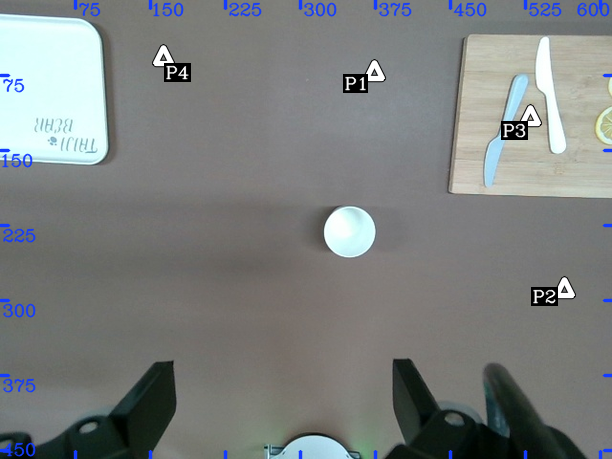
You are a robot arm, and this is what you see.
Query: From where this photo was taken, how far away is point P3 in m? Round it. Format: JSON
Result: {"value_m": 0.58}
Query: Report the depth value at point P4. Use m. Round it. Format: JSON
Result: {"value_m": 0.58}
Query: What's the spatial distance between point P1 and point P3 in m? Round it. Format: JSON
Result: {"value_m": 0.26}
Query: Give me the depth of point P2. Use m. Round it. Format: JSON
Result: {"value_m": 0.64}
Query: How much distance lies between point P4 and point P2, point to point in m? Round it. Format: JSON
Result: {"value_m": 0.78}
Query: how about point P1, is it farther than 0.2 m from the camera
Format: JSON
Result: {"value": true}
